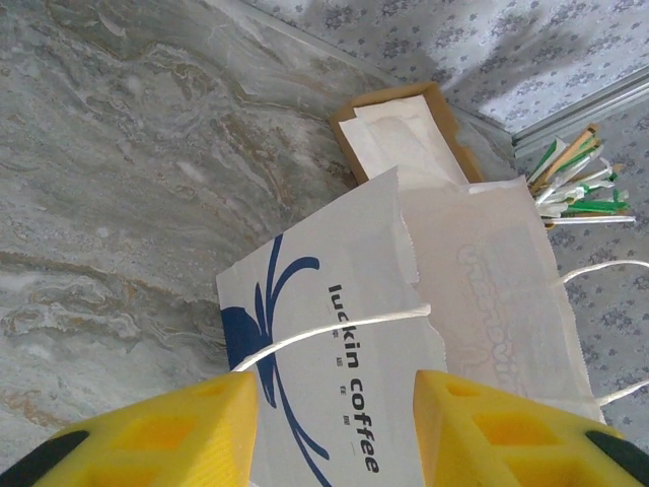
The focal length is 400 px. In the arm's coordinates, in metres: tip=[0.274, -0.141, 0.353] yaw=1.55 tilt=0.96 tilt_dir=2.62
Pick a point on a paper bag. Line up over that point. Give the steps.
Paper bag: at (337, 423)
Where the gripper would land: (123, 390)
Gap right in the picture ≈ 0.102 m
Gap up in the picture ≈ -0.018 m
Picture right, in the arm's axes = (cos(yaw), sin(yaw)) = (cos(1.55), sin(1.55)) = (0.021, 1.000)
Picture up, in the arm's axes = (-sin(yaw), cos(yaw)) = (-1.000, 0.021)
Move = gap right × picture right + gap up × picture up = 0.102 × (0.021, 1.000) + (-0.018) × (-1.000, 0.021) = (0.020, 0.102) m
New position = tip + move = (0.274, -0.141) + (0.020, 0.102) = (0.294, -0.039) m
Distance to move = √(0.020² + 0.102²) = 0.104 m
Lined up to begin with (within 0.02 m)? 0.104 ≥ 0.02, so no
